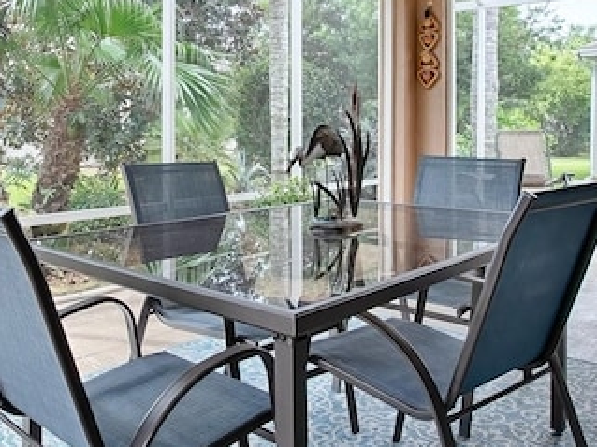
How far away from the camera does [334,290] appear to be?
143cm

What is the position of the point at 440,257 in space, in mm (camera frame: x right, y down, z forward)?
(363, 79, 1809)

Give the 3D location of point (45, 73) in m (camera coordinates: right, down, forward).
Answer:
(-1.45, -0.85, 3.52)

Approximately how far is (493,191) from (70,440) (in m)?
2.15

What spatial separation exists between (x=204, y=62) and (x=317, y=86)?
1.13m

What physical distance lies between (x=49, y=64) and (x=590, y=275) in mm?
3909

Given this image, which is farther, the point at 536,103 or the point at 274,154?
the point at 536,103

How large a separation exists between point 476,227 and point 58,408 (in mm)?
1546

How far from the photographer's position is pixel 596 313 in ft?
13.1

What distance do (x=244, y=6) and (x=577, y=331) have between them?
2.87 meters

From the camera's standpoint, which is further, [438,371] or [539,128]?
[539,128]

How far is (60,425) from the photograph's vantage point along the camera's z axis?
4.02ft

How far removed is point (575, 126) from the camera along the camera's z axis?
681cm

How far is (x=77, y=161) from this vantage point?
3.74 m

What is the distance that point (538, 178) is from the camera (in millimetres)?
6300

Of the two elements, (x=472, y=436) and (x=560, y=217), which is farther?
(x=472, y=436)

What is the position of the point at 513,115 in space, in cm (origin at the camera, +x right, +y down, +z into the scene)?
(209, -110, 668)

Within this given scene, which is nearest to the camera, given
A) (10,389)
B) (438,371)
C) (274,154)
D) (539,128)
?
(10,389)

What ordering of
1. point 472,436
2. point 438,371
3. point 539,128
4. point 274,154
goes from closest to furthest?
point 438,371 < point 472,436 < point 274,154 < point 539,128

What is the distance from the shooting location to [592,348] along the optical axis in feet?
11.0

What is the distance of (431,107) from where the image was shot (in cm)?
528

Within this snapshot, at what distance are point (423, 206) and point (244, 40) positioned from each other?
2258 mm

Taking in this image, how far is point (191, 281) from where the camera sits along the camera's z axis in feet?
4.90
